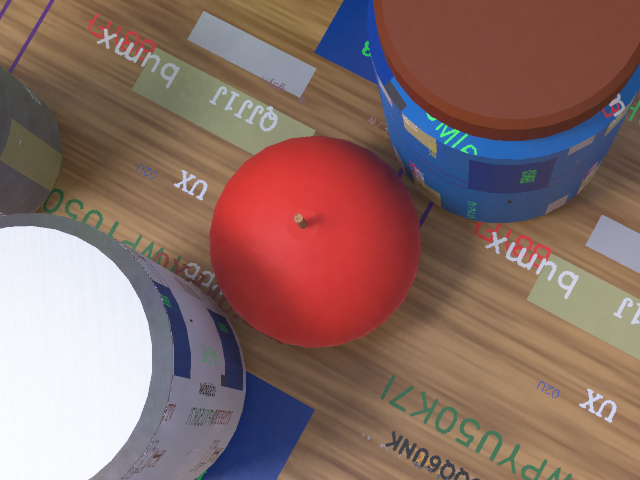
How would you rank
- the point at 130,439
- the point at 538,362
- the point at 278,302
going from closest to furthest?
the point at 130,439 → the point at 278,302 → the point at 538,362

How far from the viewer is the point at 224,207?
354mm

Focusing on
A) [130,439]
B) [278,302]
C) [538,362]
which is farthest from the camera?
[538,362]

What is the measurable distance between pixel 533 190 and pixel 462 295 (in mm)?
62

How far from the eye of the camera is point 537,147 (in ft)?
0.974

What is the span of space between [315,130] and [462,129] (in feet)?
0.391

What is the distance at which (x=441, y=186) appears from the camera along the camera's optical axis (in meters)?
0.356

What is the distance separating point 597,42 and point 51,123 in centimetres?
19.5

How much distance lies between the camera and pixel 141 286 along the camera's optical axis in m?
0.291

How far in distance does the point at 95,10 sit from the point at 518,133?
192mm

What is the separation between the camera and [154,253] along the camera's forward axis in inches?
15.92

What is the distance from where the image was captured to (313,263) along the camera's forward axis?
0.339m

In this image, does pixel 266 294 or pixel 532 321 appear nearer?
pixel 266 294

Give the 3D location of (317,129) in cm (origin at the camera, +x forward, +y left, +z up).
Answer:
(40.5, 0.1, 3.7)

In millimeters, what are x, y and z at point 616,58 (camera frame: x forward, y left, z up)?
(280, -68, 42)

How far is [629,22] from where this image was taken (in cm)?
28.1

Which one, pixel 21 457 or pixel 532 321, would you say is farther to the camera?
pixel 532 321

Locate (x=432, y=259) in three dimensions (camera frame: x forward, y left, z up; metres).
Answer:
(0.394, -0.036, -0.006)

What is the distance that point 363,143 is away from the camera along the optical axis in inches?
15.85

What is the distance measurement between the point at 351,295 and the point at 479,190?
1.83 inches

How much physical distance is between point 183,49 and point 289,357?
0.111 m

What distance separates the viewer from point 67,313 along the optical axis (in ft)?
0.954
